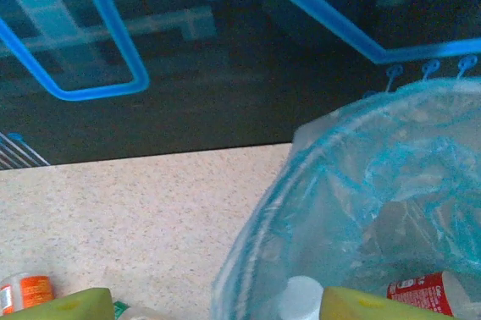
Question: If you cut out the red-label bottle near (430,292) and the white-capped bottle near (303,300) and pasted them in a row reversing their left-to-right order, which would be leftmost, the red-label bottle near (430,292) or the white-capped bottle near (303,300)?
Answer: the red-label bottle

Question: To bring the white-capped bottle near (303,300) into the middle of the view after focusing on the red-label bottle near (430,292), should I tell the operator to pan right or left?
Answer: left

Question: Would the white-capped bottle near (303,300) lead if the red-label bottle near (430,292) and the white-capped bottle near (303,300) got reeled in toward the camera together?
Answer: yes

